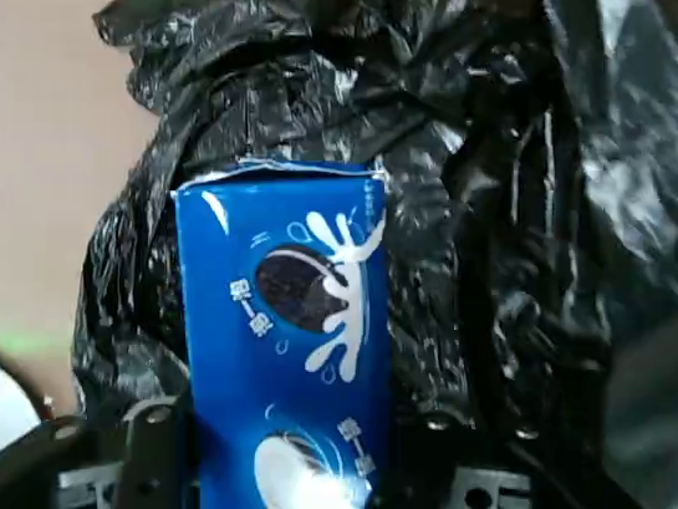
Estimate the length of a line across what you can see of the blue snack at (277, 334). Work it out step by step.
True span ≈ 4.4 cm
Edge pixels: (186, 337), (387, 331)
Apparent span = √((387 - 186)² + (337 - 331)²) = 201 px
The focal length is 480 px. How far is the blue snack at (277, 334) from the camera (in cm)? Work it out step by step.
Depth = focal length · true span / apparent span = 480 · 4.4 / 201 = 10.5 cm
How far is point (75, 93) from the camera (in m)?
0.353
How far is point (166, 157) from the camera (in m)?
0.309
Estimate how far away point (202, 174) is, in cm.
30.1
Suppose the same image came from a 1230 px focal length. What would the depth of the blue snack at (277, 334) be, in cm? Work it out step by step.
Depth = focal length · true span / apparent span = 1230 · 4.4 / 201 = 26.9 cm
